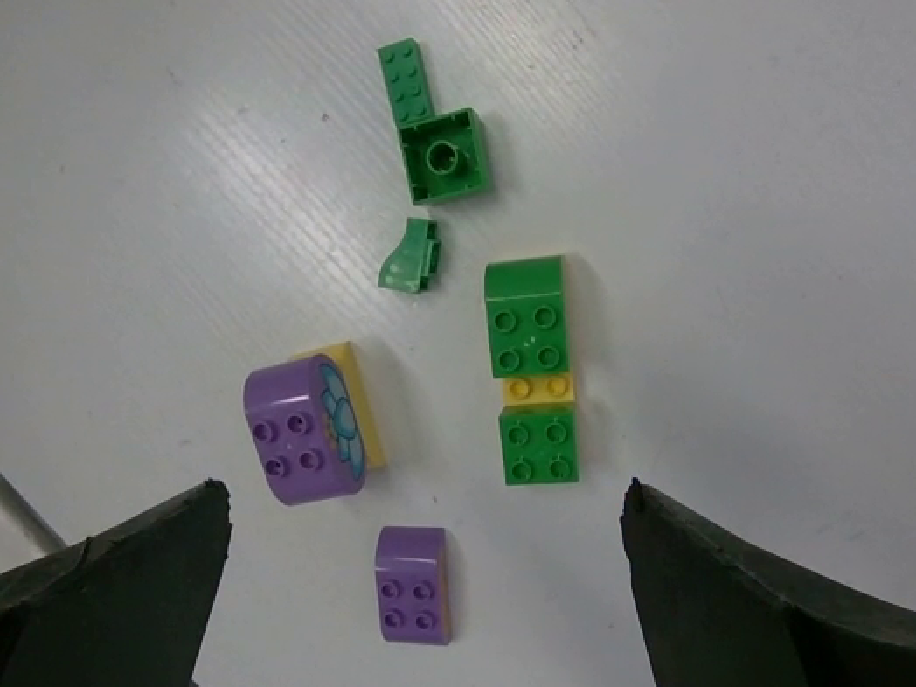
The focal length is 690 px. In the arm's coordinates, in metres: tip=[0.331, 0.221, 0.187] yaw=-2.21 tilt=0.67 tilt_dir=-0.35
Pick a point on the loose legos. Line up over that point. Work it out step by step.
Loose legos: at (525, 315)
Spot straight below the gripper: (512, 377)
Gap right in the picture ≈ 0.005 m
Gap up in the picture ≈ 0.026 m
Picture right, in the arm's axes = (cos(yaw), sin(yaw)) = (cos(-2.21), sin(-2.21)) = (-0.597, -0.803)
Picture up, in the arm's axes = (-sin(yaw), cos(yaw)) = (0.803, -0.597)
Move = gap right · picture right + gap up · picture up = 0.005 · (-0.597, -0.803) + 0.026 · (0.803, -0.597) = (0.018, -0.020) m
Goal = tip + move = (0.331, 0.221) + (0.018, -0.020) = (0.349, 0.201) m
Length of the move = √(0.018² + (-0.020)²) = 0.027 m
Lined up to begin with (within 0.02 m)? 0.027 ≥ 0.02, so no
